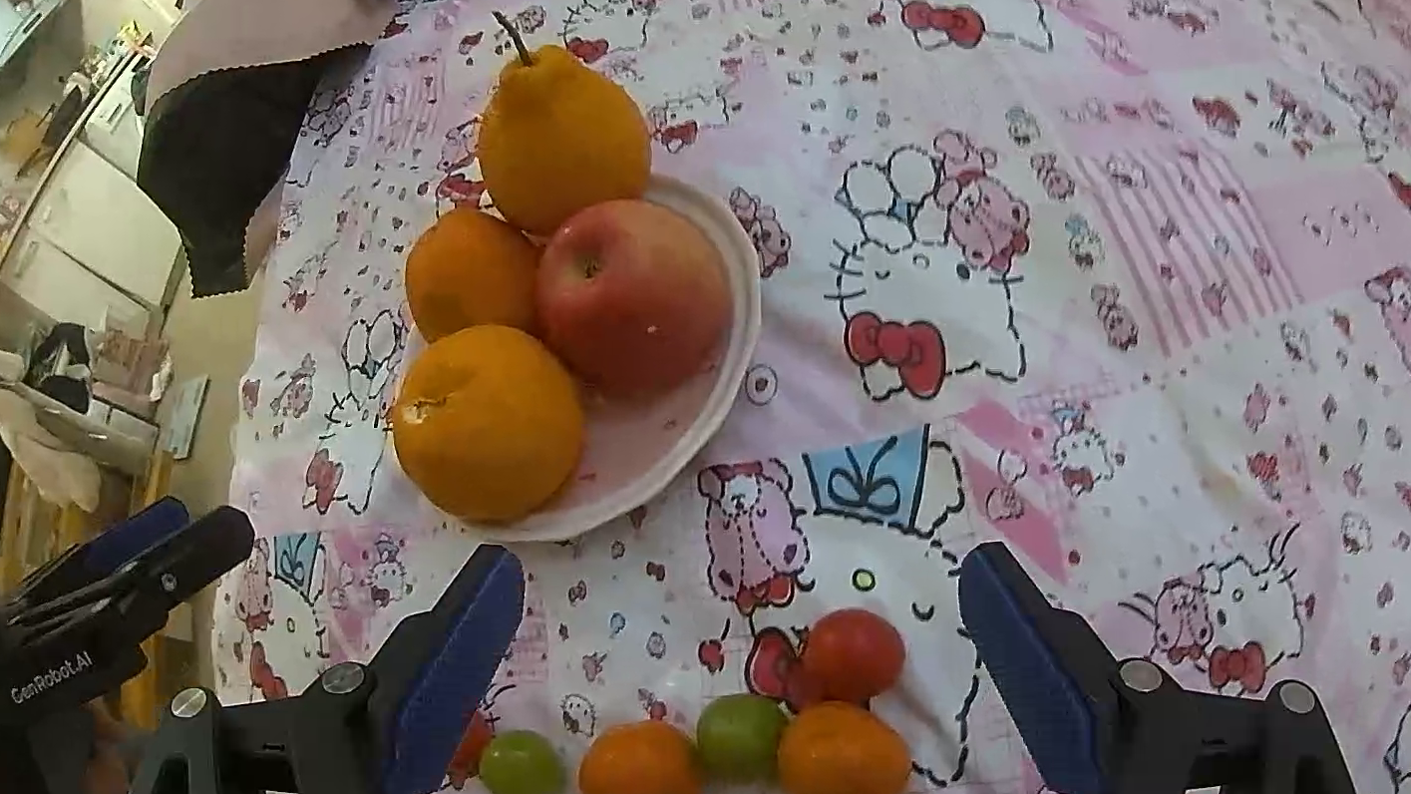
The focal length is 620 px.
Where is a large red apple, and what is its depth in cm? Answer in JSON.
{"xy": [634, 300], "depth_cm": 23.1}
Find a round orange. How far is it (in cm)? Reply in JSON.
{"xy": [640, 777], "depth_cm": 17.5}
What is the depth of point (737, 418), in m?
0.260
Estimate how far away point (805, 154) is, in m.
0.306
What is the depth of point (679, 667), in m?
0.224
